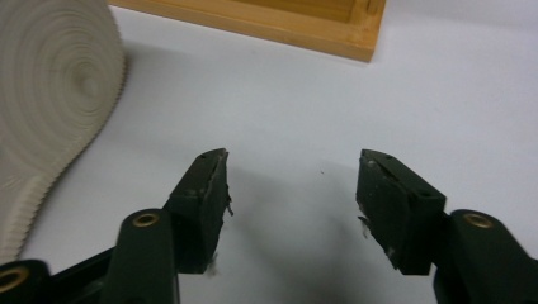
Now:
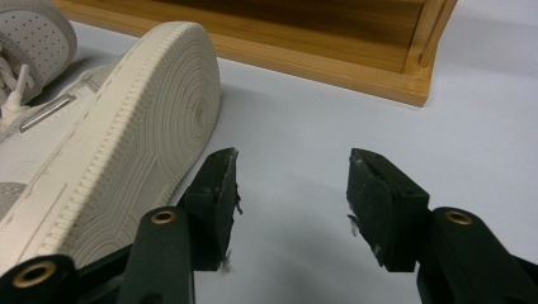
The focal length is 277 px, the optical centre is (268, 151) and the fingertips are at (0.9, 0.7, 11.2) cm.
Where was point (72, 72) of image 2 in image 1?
out of view
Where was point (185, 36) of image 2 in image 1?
out of view
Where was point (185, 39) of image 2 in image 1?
out of view
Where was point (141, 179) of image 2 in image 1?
out of view
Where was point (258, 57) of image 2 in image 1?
[174, 7]
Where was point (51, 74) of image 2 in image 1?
out of view
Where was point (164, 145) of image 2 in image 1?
[10, 124]
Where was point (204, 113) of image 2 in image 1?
[93, 79]
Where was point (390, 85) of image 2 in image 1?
[333, 37]
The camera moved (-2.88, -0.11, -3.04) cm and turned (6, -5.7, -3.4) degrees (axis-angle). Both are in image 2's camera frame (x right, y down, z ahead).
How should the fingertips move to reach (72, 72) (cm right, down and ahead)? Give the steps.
Same point in image 1: out of view, so can't triangulate
Estimated depth ≈ 24.6 cm
Right of the camera ≈ -17.6 cm
Down from the camera ≈ -7.1 cm
Offset = (right, down, depth) − fingertips = (-17.6, -7.1, 24.6) − (0.9, 0.7, 11.2) = (-18.5, -7.8, 13.4) cm
Between the fingers? no
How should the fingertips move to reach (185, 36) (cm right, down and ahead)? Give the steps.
Same point in image 1: out of view, so can't triangulate
Estimated depth ≈ 13.5 cm
Right of the camera = (x − centre x) × depth ÷ focal length = (185 − 268) × 13.5 ÷ 277 = -4.0 cm
Down from the camera = (y − centre y) × depth ÷ focal length = (36 − 151) × 13.5 ÷ 277 = -5.6 cm
Offset = (right, down, depth) − fingertips = (-4.0, -5.6, 13.5) − (0.9, 0.7, 11.2) = (-4.9, -6.3, 2.3) cm
Between the fingers? no
